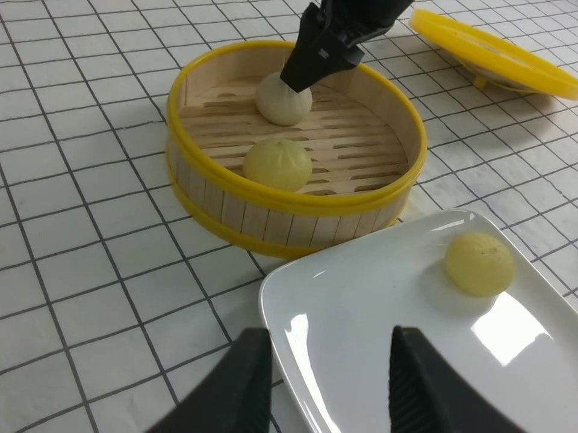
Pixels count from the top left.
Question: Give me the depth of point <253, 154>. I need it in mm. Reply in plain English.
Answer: That's 421 mm.

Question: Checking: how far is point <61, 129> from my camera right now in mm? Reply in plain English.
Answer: The camera is 483 mm from point <61, 129>.

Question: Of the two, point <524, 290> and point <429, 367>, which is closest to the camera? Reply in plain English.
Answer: Looks like point <429, 367>.

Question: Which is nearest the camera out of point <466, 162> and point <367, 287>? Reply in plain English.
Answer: The nearer one is point <367, 287>.

